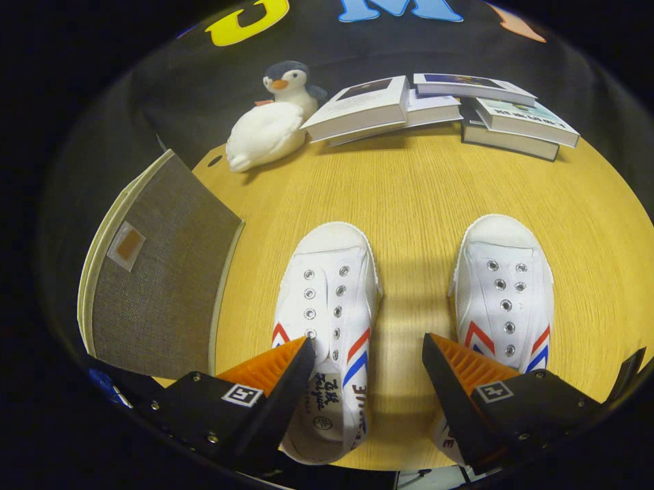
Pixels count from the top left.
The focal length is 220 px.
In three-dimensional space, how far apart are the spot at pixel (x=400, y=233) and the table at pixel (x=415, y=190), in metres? 0.074
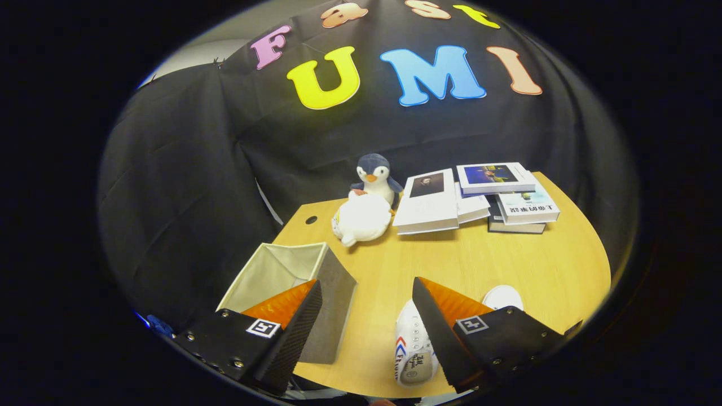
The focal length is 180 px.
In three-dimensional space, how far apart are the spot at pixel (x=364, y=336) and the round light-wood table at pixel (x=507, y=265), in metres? 0.358
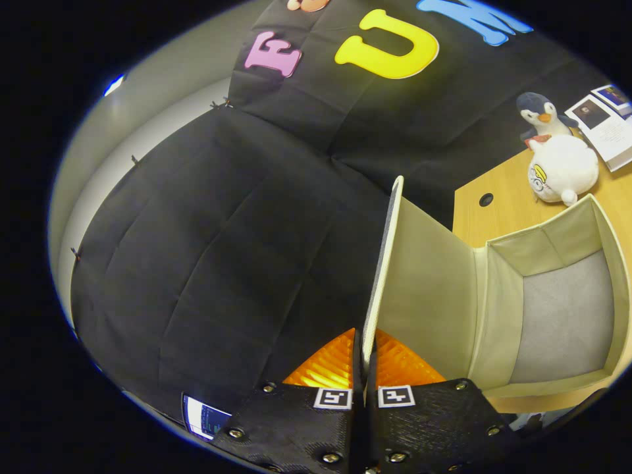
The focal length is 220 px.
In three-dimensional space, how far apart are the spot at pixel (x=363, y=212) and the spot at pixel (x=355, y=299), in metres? 0.404
